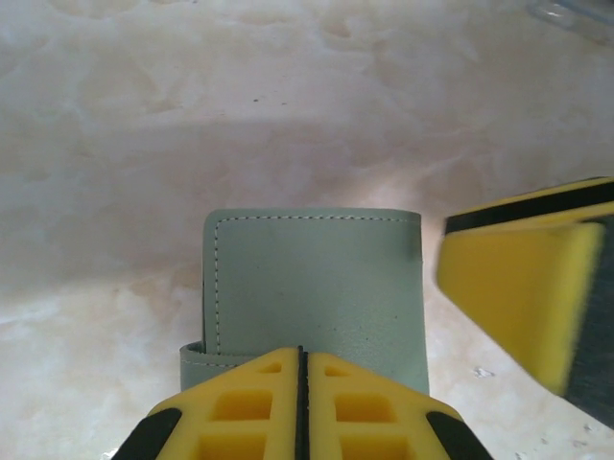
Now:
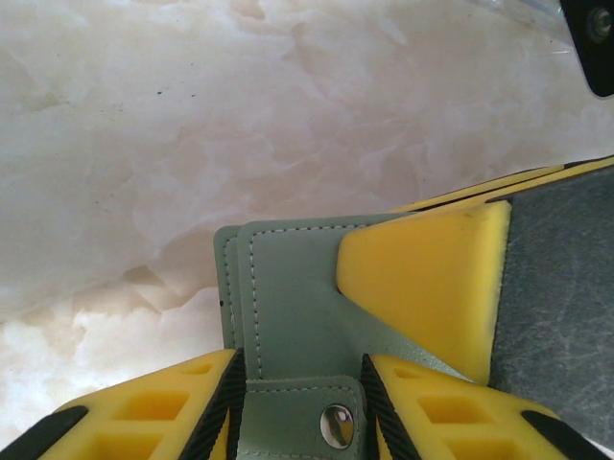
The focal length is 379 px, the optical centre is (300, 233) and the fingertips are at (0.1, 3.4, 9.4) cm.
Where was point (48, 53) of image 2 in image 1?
[169, 65]
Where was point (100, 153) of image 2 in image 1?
[204, 151]
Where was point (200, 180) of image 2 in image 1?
[285, 178]
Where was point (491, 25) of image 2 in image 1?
[563, 43]
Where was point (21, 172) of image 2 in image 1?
[141, 164]
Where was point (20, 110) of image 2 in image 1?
[144, 113]
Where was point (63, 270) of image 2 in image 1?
[167, 250]
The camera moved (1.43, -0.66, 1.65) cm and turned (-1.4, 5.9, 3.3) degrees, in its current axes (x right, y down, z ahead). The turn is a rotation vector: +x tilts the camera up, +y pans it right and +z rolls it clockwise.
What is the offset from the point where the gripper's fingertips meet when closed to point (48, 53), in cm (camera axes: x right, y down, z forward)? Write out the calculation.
In image 1: (169, 65)
Lens distortion: small
Without the rotation = (169, 65) rotated by (1.4, -5.9, -3.3) degrees = (111, 56)
Disparity in x = 111 − 48 = 63 px
Pixels from centre = 111 − 300 = -189 px
Depth = (focal length × move right − pixels from centre × move ahead) / disparity = (379 × 1.43 − (-189) × 1.65) / 63 = (541.97 − (-311.85)) / 63 = 853.82 / 63 = 13.6 cm
Right of the camera ≈ -9.2 cm
Down from the camera ≈ -6.6 cm
Offset = (right, down, depth) − fingertips = (-9.2, -6.6, 13.6) − (0.1, 3.4, 9.4) = (-9.3, -10.0, 4.2) cm
If I closed now, would that point be between the fingertips? no
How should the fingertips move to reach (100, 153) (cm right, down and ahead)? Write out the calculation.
In image 1: (204, 151)
Lens distortion: small
Without the rotation = (204, 151) rotated by (1.4, -5.9, -3.3) degrees = (155, 145)
Disparity in x = 155 − 100 = 55 px
Pixels from centre = 155 − 300 = -145 px
Depth = (focal length × move right − pixels from centre × move ahead) / disparity = (379 × 1.43 − (-145) × 1.65) / 55 = (541.97 − (-239.25)) / 55 = 781.22 / 55 = 14.2 cm
Right of the camera = (x − centre x) × depth / focal length = (100 − 300) × 14.2 / 379 = -7.5 cm
Down from the camera = (y − centre y) × depth / focal length = (153 − 233) × 14.2 / 379 = -3.0 cm
Offset = (right, down, depth) − fingertips = (-7.5, -3.0, 14.2) − (0.1, 3.4, 9.4) = (-7.6, -6.4, 4.8) cm
If I closed now, would that point be between the fingertips? no
